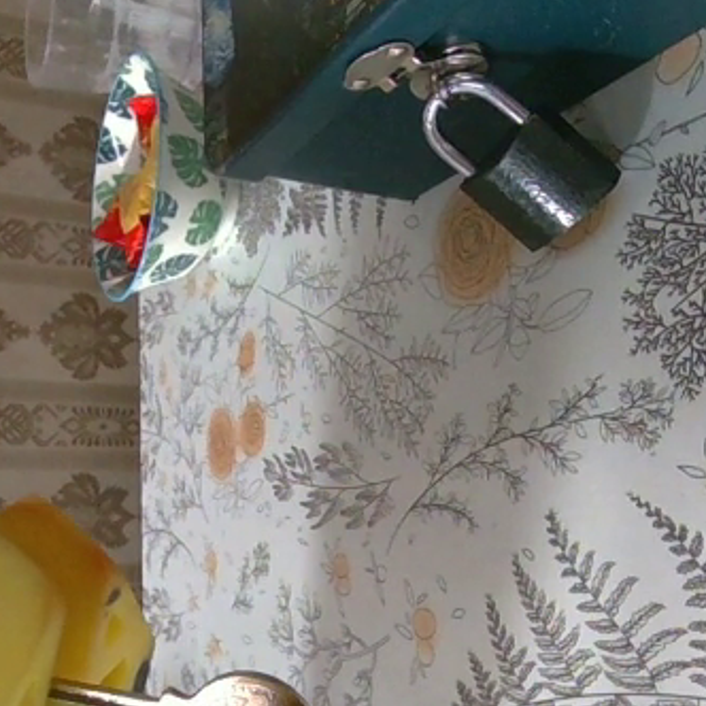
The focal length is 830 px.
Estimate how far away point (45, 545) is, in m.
0.096
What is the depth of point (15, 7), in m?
0.637
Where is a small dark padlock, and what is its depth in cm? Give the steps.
Position in the image: (541, 186)
Edge pixels: (436, 88), (583, 217)
Size in pixels = sqrt((583 - 436)^2 + (217 - 88)^2) = 196 px
Real size: about 5.0 cm
Distance from the camera = focal length * real size / size in pixels = 830 * 5.0 / 196 = 21.2 cm
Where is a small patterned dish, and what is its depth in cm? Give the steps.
Position in the image: (196, 200)
Edge pixels: (164, 75), (164, 281)
Size in pixels = 281 - 75 = 206 px
Real size: about 9.6 cm
Distance from the camera = focal length * real size / size in pixels = 830 * 9.6 / 206 = 38.7 cm
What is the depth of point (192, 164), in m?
0.390
